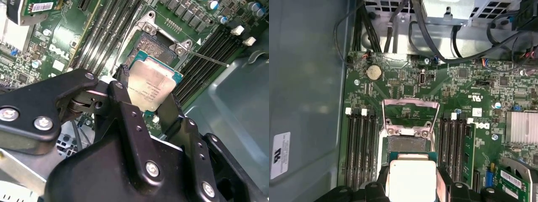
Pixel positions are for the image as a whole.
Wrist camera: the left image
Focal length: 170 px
Looking at this photo, what's the depth of the cpu seen at column 152, row 86, in cm? Just the number.
15.1
How much distance separates the camera from the open socket seen at column 153, row 44, in cm? Just the number.
20.1
the point at column 250, row 27 or the point at column 263, row 93 nearer to camera
point at column 263, row 93
distance camera the point at column 44, row 63
In cm, please. Just the number.
21.8
Along the optical axis, what's the offset from the point at column 256, row 117 to the point at column 68, row 11, in cm? Just the number.
3.1
How much distance separates the camera from the point at column 46, row 25, in cm? Just the number.
19.3
